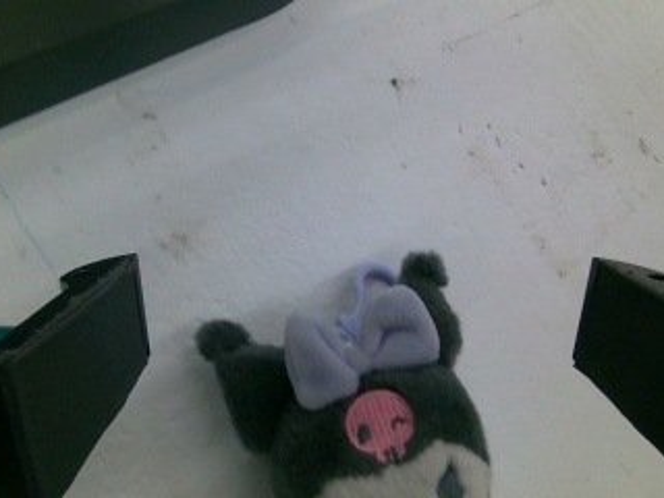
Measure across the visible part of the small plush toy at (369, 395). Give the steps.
True size ~ 6.9 cm
Opposite edges: (237, 430), (454, 374)
Apparent size = sqrt((454 - 237)**2 + (430 - 374)**2) = 224 px
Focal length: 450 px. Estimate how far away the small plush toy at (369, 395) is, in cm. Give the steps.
Depth = focal length * true size / apparent size = 450 * 6.9 / 224 = 13.9 cm
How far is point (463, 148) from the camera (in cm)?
21.7
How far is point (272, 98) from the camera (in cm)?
19.9
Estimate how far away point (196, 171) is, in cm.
18.3
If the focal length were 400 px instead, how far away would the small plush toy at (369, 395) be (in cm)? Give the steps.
Depth = focal length * true size / apparent size = 400 * 6.9 / 224 = 12.3 cm
